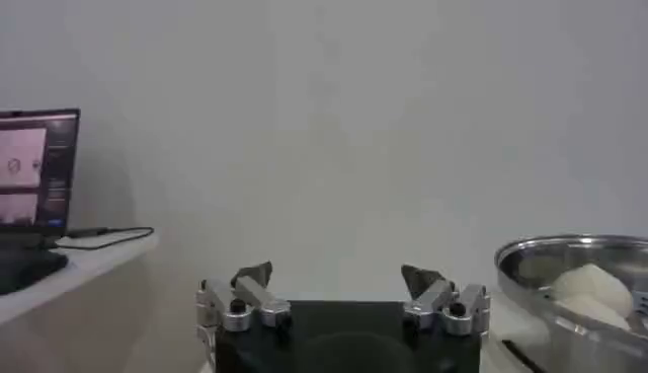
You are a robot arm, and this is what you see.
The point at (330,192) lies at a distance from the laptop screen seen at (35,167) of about 0.594 meters.
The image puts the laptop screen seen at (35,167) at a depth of 0.664 meters.
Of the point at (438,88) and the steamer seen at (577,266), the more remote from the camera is the point at (438,88).
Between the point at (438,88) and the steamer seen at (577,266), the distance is 0.368 meters.
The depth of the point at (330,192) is 0.700 meters.
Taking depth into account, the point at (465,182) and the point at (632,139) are 0.284 meters apart.
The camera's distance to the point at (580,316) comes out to 0.260 meters.
